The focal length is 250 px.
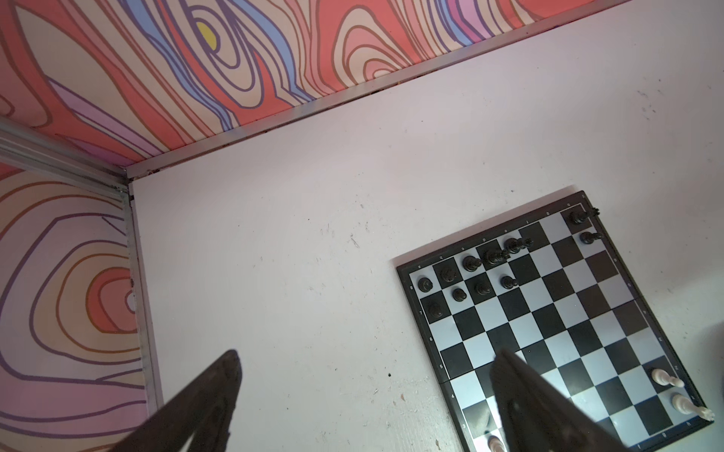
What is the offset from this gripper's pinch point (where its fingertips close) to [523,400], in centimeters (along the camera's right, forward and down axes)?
(4.6, -2.2, -0.3)

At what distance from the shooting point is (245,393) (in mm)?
336

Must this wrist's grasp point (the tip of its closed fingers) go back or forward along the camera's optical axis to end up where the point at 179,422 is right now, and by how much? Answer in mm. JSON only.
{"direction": "back", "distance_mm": 26}

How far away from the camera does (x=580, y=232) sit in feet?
1.119

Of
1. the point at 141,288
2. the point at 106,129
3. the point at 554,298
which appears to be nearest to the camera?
the point at 554,298

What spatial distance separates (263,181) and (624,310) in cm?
51.7

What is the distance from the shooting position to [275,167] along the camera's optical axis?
1.310 feet

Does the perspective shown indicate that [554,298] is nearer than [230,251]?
Yes

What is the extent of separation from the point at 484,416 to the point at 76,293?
54.5 centimetres

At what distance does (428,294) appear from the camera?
334mm

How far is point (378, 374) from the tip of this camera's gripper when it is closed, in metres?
0.275

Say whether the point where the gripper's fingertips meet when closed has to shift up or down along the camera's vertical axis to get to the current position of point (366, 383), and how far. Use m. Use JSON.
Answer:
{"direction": "down", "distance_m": 0.147}

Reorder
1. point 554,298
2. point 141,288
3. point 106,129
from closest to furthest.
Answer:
1. point 554,298
2. point 106,129
3. point 141,288

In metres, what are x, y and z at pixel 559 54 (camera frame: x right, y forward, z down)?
(0.323, 0.417, -0.257)

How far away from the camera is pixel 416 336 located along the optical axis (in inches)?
13.35

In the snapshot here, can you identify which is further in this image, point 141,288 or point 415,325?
point 141,288

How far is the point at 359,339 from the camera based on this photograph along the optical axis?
342mm

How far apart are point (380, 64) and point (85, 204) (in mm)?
503

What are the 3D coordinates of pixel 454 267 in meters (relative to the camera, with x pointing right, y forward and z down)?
(0.121, 0.339, 0.058)

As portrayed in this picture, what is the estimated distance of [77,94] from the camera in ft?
1.005

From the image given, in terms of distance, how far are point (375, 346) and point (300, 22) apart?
1.328 feet

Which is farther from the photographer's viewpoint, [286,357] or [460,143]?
[460,143]

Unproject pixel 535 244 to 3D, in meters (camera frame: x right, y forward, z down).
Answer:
(0.231, 0.340, 0.029)

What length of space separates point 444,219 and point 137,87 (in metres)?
0.439

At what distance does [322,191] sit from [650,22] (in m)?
0.603

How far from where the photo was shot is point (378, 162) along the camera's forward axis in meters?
0.392

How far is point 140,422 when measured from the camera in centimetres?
36.0
